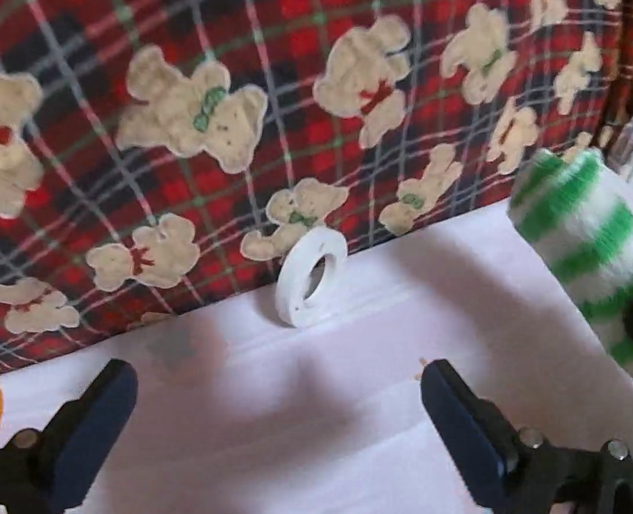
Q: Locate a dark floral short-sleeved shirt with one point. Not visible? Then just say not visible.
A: not visible
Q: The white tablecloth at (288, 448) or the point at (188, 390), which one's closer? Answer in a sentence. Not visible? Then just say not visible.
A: The closer one is the white tablecloth at (288, 448).
